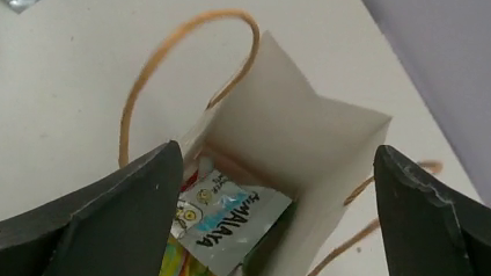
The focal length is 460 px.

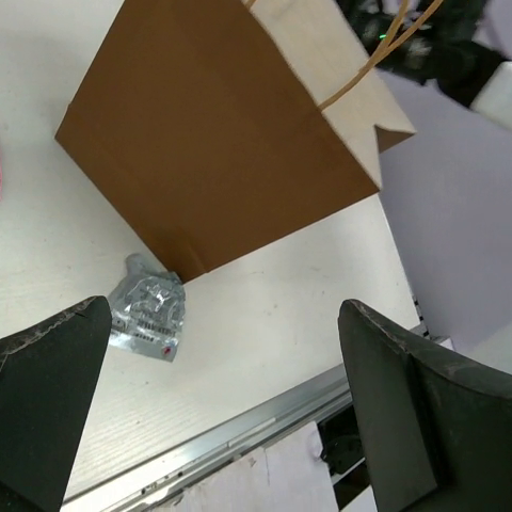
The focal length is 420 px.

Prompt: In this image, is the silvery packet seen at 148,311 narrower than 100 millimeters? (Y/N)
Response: Y.

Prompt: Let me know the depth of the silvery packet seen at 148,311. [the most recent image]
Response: 437 millimeters.

